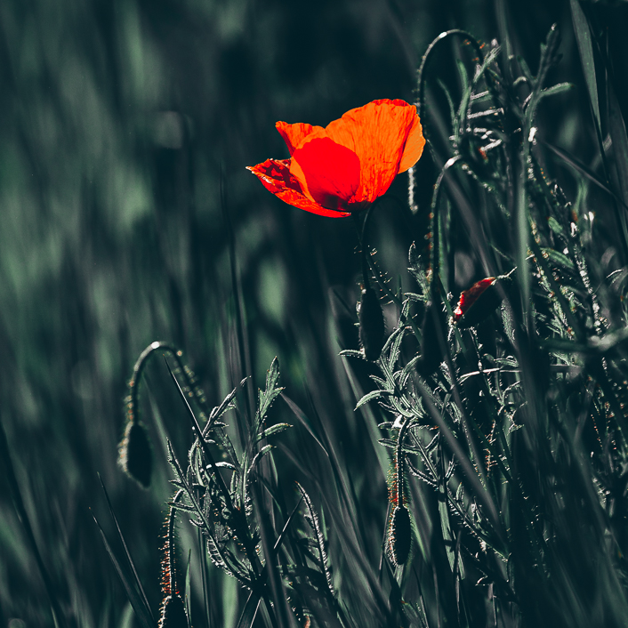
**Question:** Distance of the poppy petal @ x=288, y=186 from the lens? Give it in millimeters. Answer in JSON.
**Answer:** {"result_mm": 326}

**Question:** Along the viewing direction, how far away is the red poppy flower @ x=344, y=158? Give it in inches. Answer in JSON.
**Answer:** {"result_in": 11.9}

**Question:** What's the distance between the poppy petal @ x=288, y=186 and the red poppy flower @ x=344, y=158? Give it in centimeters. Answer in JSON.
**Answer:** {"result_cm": 3.1}

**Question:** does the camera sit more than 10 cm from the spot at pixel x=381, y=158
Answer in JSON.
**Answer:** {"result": true}

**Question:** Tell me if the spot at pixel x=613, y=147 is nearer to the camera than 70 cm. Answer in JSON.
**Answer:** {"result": true}

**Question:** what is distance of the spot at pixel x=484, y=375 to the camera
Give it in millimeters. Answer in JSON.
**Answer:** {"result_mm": 308}

